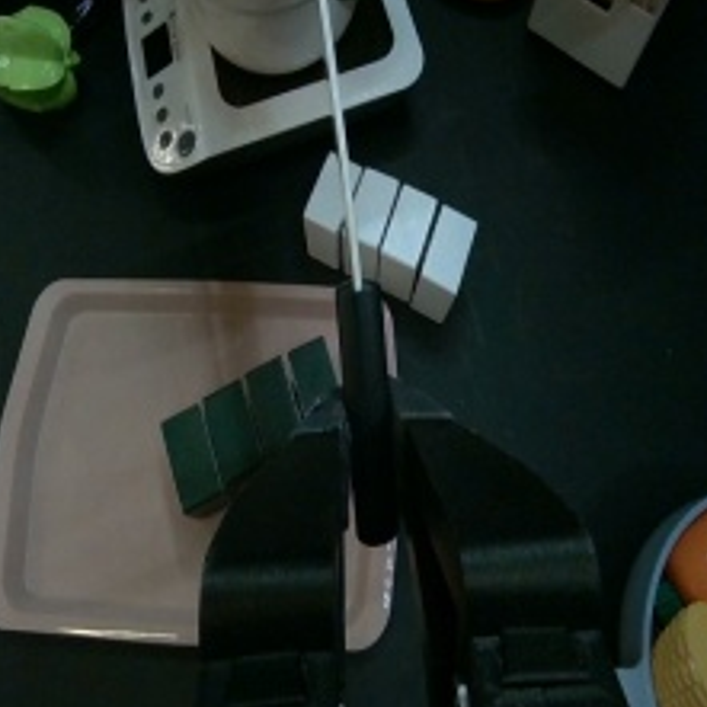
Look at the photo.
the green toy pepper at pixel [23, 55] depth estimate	12 inches
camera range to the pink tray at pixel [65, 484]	11 inches
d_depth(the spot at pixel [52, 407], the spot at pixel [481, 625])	8 inches
